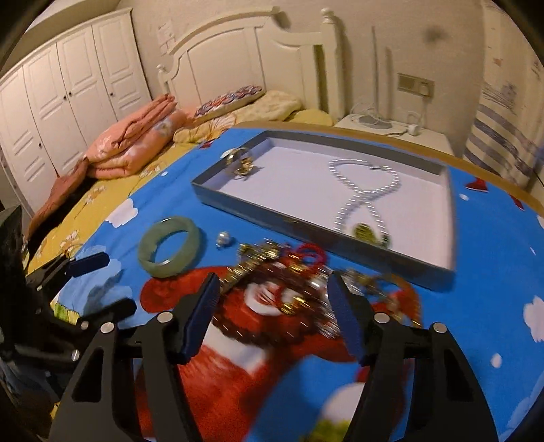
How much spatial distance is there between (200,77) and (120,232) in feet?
4.744

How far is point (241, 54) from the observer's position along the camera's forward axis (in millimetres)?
914

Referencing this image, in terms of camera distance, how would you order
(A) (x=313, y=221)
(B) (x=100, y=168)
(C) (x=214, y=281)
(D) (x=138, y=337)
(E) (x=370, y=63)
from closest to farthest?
(D) (x=138, y=337), (C) (x=214, y=281), (A) (x=313, y=221), (E) (x=370, y=63), (B) (x=100, y=168)

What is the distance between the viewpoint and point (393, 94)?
711mm

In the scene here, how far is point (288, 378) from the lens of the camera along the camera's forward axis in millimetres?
114

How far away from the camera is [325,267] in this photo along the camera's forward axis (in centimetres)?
17.1

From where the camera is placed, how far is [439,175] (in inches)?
8.18

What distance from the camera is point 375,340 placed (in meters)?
0.064

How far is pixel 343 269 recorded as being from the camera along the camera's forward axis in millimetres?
169

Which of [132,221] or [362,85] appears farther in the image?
[362,85]

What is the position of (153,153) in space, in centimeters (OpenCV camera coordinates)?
(-62.7, -37.4, 92.7)

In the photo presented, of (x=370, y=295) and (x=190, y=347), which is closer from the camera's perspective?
(x=190, y=347)

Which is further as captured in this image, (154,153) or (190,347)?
(154,153)

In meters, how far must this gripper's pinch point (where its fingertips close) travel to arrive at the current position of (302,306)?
0.038

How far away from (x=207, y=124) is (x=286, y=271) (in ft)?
3.060

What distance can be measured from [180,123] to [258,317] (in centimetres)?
123.5

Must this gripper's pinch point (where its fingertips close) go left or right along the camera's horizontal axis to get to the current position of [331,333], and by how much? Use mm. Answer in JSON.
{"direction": "right", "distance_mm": 40}

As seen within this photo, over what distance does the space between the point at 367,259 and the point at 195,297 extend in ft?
0.436

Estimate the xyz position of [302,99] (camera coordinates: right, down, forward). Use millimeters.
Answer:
(154, -668, 965)

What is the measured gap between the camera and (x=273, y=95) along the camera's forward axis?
91.9cm

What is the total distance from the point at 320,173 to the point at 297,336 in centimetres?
20.4

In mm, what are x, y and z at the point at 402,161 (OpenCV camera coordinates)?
(174, -86, 237)

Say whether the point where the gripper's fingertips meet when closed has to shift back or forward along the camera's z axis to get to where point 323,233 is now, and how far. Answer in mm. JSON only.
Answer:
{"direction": "forward", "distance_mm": 38}

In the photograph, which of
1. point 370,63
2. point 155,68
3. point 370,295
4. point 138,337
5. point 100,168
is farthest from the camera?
point 155,68

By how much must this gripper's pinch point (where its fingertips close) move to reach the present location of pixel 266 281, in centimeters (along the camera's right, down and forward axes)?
(-0.7, 1.1, 4.2)

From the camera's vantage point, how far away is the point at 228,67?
1.021m

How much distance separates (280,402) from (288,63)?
1.204 meters
